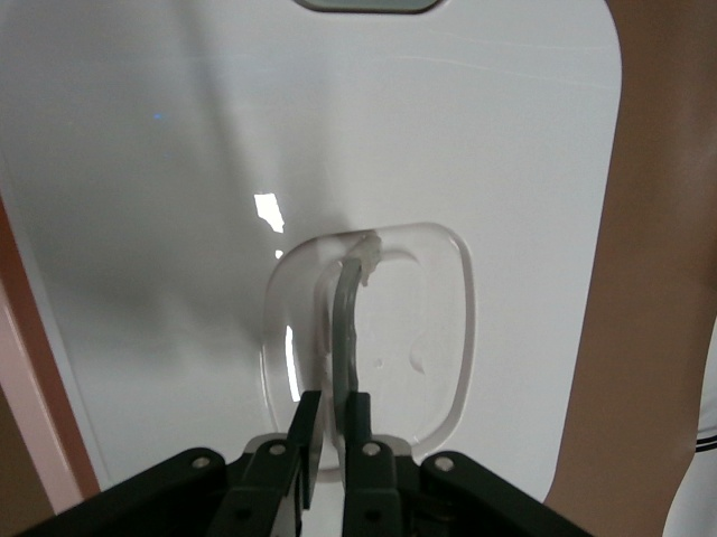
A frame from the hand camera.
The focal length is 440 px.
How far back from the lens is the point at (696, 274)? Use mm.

Its depth is about 439 mm.

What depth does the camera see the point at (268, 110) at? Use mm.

I'd estimate 156 mm.

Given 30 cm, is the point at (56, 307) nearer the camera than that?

yes

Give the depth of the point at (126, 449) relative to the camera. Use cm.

19.8 cm, roughly.

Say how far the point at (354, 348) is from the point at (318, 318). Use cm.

About 3.1 cm.

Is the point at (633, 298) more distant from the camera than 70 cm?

no

